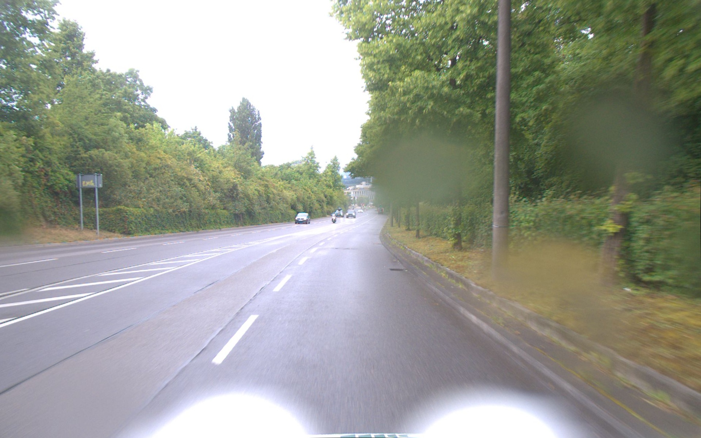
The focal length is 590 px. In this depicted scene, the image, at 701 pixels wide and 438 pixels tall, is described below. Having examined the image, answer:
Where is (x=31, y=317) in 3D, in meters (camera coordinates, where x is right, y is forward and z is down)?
(-4.65, 8.46, 1.39)

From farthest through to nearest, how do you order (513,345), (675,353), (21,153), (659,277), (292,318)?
(21,153)
(292,318)
(659,277)
(513,345)
(675,353)

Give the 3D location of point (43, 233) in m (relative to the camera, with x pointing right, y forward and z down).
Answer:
(-13.98, 26.40, 0.75)

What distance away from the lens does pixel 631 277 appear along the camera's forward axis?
8.25 meters

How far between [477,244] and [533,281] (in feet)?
28.2

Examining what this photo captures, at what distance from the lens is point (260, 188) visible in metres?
67.5

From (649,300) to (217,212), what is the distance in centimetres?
4492

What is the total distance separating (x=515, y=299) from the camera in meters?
8.54

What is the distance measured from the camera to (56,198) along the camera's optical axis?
28858 mm

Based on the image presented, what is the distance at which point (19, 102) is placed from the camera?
28792 mm

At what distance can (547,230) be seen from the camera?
11.3 meters

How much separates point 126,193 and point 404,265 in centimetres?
2192

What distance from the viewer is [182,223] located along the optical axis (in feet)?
133

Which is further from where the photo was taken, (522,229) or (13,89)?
(13,89)

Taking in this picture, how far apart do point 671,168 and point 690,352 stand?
34.3ft

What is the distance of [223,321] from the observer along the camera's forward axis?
336 inches

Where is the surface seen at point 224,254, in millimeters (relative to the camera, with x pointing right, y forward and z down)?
(-4799, 21531, 1372)

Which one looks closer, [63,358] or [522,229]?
[63,358]

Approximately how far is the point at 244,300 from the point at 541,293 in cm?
515

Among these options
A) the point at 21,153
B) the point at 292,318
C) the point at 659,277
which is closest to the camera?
the point at 659,277

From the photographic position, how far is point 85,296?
10567mm

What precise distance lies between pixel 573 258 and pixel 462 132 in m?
8.65

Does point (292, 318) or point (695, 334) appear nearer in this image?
point (695, 334)
